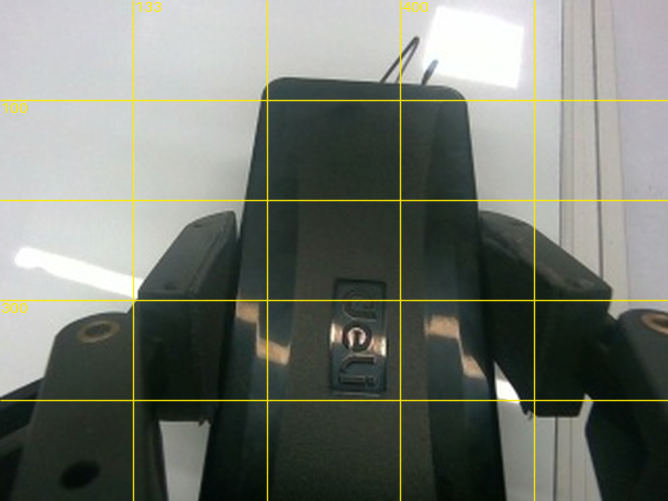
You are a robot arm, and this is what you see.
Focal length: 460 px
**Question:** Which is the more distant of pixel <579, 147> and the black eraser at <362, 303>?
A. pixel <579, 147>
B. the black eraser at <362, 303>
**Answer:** A

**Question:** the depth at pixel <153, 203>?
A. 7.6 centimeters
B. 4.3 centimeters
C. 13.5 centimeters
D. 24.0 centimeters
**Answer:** C

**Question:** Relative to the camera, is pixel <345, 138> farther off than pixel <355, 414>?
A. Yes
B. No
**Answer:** A

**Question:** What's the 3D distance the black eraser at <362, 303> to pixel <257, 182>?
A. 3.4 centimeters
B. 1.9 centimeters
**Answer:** A

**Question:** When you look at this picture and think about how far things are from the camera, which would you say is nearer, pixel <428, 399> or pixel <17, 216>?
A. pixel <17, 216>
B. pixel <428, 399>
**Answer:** B

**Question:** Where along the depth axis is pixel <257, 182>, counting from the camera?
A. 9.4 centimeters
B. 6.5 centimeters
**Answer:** A

